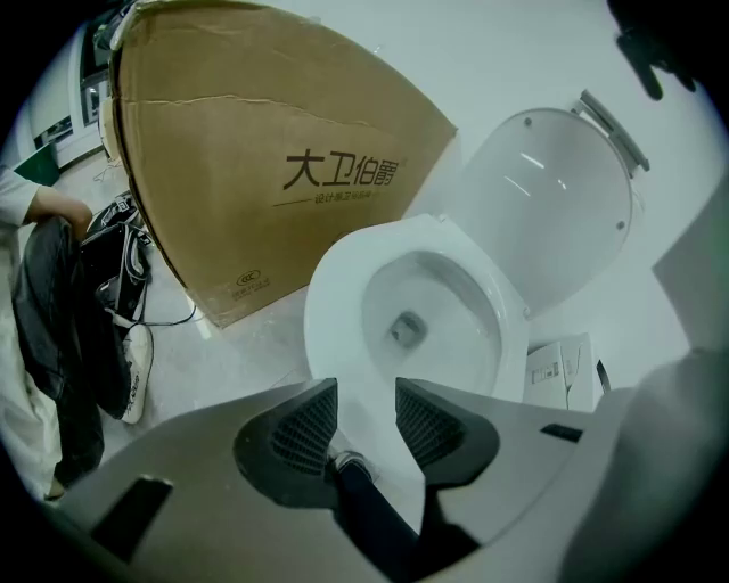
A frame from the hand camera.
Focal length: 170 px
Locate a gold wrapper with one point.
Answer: No gold wrapper in view.
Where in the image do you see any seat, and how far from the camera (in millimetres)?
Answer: column 336, row 306, 165 mm
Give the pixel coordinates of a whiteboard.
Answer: No whiteboard in view.
